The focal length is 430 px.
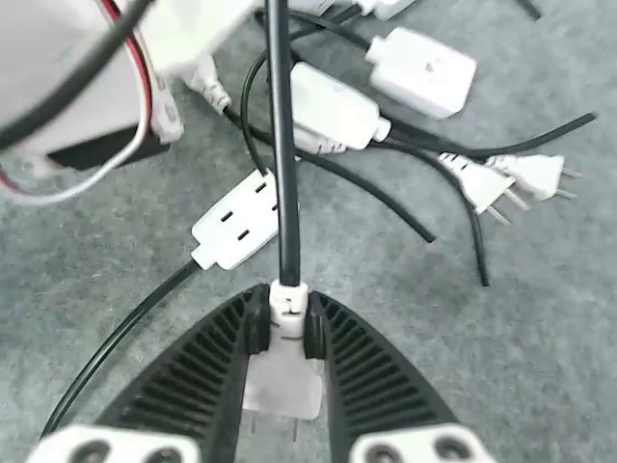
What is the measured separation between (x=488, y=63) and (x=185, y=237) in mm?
199

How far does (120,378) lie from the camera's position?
222mm

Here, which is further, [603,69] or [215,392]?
[603,69]

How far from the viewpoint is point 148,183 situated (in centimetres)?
22.9

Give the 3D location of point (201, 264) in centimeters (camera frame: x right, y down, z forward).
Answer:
(-5.9, 1.7, 21.9)

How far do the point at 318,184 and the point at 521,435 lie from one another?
7.00 inches

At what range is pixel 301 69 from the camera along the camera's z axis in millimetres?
219

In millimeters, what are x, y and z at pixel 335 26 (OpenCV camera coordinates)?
(9, -114, 243)

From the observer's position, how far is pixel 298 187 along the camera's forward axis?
0.237 metres

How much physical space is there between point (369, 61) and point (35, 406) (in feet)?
0.827

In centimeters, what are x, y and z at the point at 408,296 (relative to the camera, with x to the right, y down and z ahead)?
(4.9, 3.6, 23.9)

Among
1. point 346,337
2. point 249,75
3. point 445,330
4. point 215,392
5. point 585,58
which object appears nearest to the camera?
point 215,392

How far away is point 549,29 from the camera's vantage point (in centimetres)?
26.0

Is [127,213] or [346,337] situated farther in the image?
[127,213]

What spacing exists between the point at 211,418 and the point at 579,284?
0.239m

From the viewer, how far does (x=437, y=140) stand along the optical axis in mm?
244

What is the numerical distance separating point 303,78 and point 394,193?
0.079 meters

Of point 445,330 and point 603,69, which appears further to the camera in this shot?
point 603,69

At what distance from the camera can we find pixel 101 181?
22.7 cm

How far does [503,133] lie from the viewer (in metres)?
0.252

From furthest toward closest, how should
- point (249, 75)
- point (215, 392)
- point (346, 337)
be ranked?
point (249, 75), point (346, 337), point (215, 392)

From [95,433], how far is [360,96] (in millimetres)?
191

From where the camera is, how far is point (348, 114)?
0.213 metres
